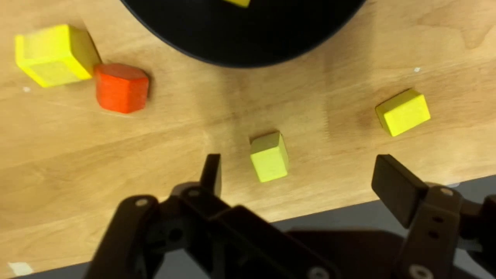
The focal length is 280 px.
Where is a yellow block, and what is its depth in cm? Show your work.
Position in the image: (57, 58)
Edges: (51, 27), (62, 84)
Apparent size = √((62 - 51)² + (84 - 27)²) = 58 px
Real size ≈ 4.1 cm
Distance from the camera = focal length · real size / apparent size = 280 · 4.1 / 58 = 19.8 cm
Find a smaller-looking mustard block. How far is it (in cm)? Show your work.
Position in the image: (402, 111)
Edges: (395, 95), (411, 128)
Apparent size = √((411 - 395)² + (128 - 95)²) = 37 px
Real size ≈ 3.4 cm
Distance from the camera = focal length · real size / apparent size = 280 · 3.4 / 37 = 25.7 cm
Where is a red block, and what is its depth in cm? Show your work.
Position in the image: (123, 81)
Edges: (116, 111), (123, 64)
Apparent size = √((123 - 116)² + (111 - 64)²) = 48 px
Real size ≈ 4.0 cm
Distance from the camera = focal length · real size / apparent size = 280 · 4.0 / 48 = 23.3 cm
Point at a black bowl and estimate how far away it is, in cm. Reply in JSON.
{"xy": [276, 41], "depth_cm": 20.1}
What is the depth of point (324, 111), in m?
0.28
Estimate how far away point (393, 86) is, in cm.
26.7
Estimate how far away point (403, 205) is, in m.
0.13
